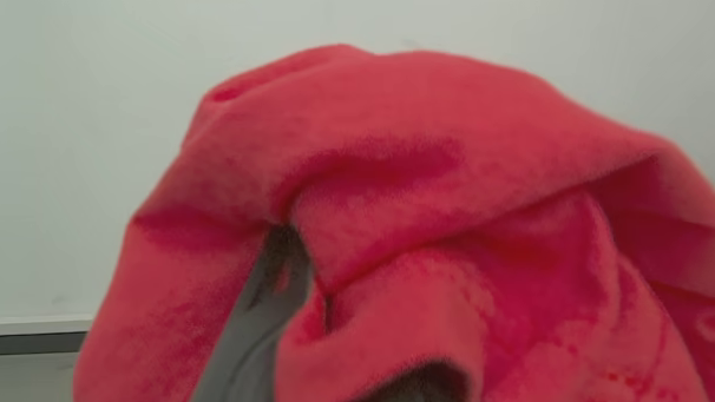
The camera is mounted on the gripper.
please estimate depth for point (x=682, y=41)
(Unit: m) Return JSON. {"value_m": 0.669}
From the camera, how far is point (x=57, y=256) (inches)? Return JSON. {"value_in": 32.0}
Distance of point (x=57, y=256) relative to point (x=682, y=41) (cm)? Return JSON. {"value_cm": 85.7}
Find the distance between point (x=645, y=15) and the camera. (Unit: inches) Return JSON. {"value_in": 25.8}
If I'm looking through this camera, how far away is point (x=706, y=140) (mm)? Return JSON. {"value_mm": 724}
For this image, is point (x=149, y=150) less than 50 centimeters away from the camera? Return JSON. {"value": false}
